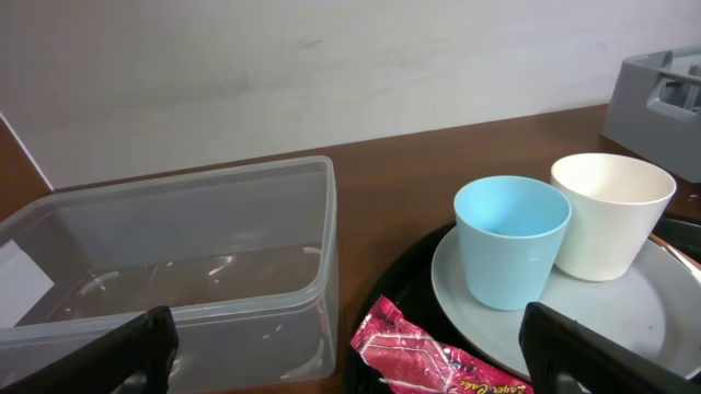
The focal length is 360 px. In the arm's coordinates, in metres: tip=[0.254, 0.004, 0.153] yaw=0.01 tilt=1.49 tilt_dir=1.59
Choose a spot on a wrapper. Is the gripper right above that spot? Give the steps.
Wrapper: at (427, 356)
Going straight down, the gripper lands: below the picture
Offset right in the picture ≈ 0.032 m
Offset up in the picture ≈ 0.086 m
Picture right, in the arm's axes = (cos(yaw), sin(yaw)) = (cos(0.01), sin(0.01)) = (1.000, 0.010)
Picture up, in the arm's axes = (-sin(yaw), cos(yaw)) = (-0.010, 1.000)
Move = offset right · picture right + offset up · picture up = 0.032 · (1.000, 0.010) + 0.086 · (-0.010, 1.000) = (0.031, 0.086) m
New position = tip + move = (0.254, 0.004) + (0.031, 0.086) = (0.285, 0.090) m
Length of the move = √(0.031² + 0.086²) = 0.091 m
Lined up (within 0.02 m)? 0.091 ≥ 0.02, so no
